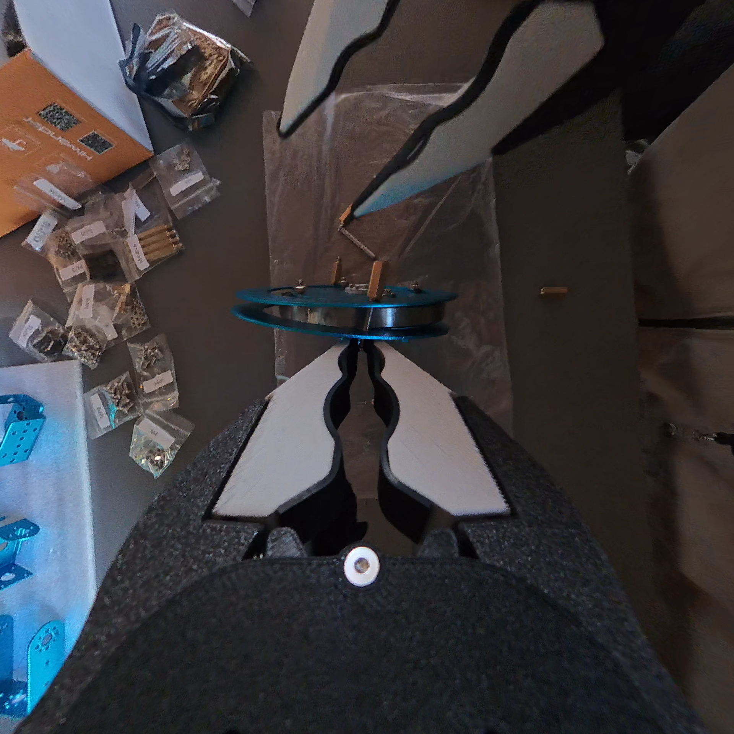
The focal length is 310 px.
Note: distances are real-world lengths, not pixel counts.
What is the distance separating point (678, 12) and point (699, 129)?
0.132 meters

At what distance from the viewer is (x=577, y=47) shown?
0.328ft

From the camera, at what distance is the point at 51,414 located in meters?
0.274

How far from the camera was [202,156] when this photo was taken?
0.846 ft

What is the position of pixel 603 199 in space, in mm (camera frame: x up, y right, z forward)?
(114, 161, 209)

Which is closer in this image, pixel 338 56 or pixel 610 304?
pixel 338 56

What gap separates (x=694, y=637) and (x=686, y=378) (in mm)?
161

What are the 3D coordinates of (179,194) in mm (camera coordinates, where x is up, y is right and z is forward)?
(143, -156, 256)

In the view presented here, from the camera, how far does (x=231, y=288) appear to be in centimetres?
25.2

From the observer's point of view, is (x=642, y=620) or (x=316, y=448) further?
(x=642, y=620)

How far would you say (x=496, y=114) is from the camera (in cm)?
11.4

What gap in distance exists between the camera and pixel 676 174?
0.615 feet

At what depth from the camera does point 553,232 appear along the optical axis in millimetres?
214

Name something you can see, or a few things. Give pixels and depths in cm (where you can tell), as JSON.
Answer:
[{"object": "blue disc assembly", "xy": [341, 312], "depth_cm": 12.1}, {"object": "foil bag", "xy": [186, 87], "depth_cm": 24.0}, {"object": "clear plastic bag", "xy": [302, 222]}, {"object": "loose brass standoff", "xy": [345, 216]}]

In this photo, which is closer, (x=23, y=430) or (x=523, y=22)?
(x=523, y=22)

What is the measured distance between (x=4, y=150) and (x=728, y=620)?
55.6cm

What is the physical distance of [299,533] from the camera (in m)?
0.069

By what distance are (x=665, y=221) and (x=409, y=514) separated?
0.252m
